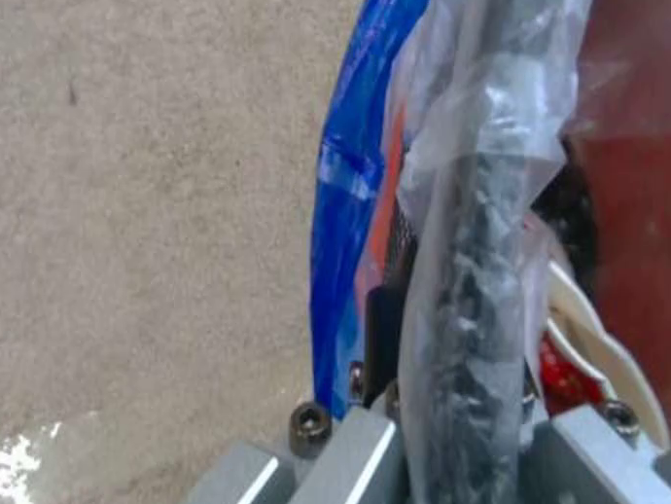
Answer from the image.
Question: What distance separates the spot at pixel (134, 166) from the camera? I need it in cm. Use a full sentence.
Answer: The spot at pixel (134, 166) lies at roughly 40.9 centimeters from the camera.

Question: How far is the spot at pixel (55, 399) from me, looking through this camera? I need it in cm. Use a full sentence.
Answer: The image puts the spot at pixel (55, 399) at a depth of 37.0 centimeters.

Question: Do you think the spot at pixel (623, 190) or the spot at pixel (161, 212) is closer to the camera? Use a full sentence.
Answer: Depth-wise, of the spot at pixel (623, 190) and the spot at pixel (161, 212), the nearer is the spot at pixel (623, 190).

